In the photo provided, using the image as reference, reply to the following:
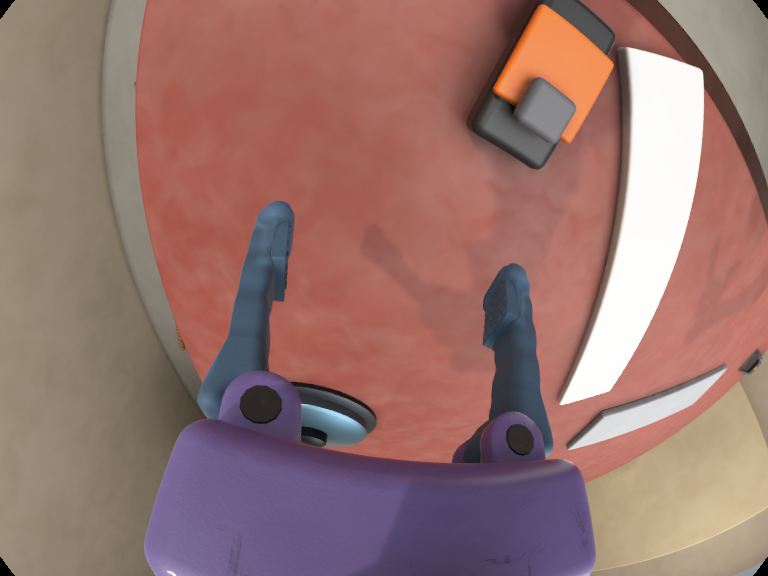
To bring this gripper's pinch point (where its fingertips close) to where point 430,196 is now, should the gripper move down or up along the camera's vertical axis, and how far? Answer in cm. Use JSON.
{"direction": "up", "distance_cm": 5.4}

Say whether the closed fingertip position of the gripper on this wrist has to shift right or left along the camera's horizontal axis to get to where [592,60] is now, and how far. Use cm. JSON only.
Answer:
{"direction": "right", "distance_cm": 11.8}

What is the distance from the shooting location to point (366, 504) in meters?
0.034

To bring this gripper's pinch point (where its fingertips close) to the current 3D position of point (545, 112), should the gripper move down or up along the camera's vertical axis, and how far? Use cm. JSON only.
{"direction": "up", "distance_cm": 8.0}

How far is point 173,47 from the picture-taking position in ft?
0.395

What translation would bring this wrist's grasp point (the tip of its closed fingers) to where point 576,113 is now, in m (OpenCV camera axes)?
(0.111, -0.091, -0.014)

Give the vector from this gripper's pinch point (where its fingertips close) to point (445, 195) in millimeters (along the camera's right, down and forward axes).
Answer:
(41, -55, 71)

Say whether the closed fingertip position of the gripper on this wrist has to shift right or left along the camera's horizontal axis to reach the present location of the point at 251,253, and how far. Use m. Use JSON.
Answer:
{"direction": "left", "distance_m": 0.054}

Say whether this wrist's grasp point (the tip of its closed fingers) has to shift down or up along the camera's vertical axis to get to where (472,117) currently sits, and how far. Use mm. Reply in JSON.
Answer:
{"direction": "up", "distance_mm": 90}

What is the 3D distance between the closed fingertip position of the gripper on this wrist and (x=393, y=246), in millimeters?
105

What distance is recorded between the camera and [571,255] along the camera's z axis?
22.8cm

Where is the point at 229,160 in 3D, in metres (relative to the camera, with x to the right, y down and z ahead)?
(-0.126, -0.104, 0.191)

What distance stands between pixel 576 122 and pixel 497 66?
60mm

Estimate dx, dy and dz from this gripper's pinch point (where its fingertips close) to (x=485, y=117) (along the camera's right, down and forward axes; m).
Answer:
(0.054, -0.086, 0.006)

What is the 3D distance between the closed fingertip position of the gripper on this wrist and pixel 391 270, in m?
0.119

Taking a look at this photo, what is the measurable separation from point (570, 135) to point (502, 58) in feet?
0.210

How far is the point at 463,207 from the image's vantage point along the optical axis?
21.0 centimetres

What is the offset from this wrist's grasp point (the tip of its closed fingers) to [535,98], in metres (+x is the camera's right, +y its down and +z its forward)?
(0.075, -0.086, -0.022)

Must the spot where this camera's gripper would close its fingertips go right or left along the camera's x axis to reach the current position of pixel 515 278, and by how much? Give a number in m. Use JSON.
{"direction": "right", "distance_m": 0.055}

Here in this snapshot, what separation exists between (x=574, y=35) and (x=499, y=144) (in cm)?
9.2
